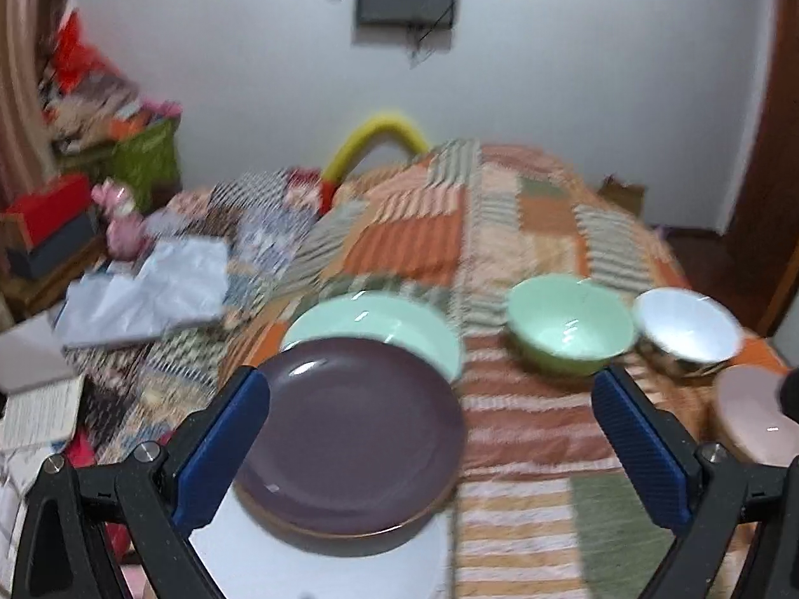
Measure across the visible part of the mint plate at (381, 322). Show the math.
Physical size ≈ 18.3 cm
Edge pixels: (301, 314), (462, 345)
Size in pixels = √((462 − 301)² + (345 − 314)²) = 164 px
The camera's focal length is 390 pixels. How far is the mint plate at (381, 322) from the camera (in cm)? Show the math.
Depth = focal length × physical size ÷ size in pixels = 390 × 18.3 ÷ 164 = 43.5 cm
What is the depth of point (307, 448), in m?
0.269
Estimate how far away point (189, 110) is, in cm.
145.6
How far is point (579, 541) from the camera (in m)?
0.210
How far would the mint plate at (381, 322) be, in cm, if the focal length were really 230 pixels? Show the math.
Depth = focal length × physical size ÷ size in pixels = 230 × 18.3 ÷ 164 = 25.7 cm
